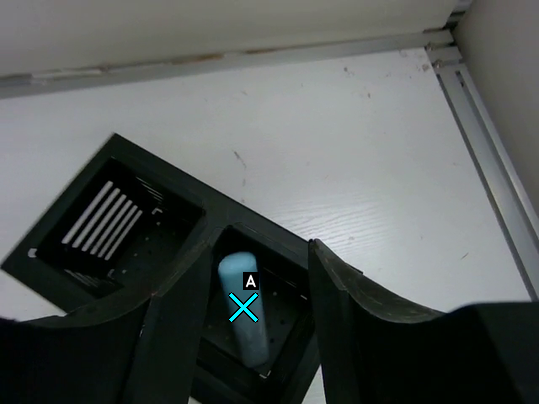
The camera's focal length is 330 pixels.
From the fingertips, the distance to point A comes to 79 mm.
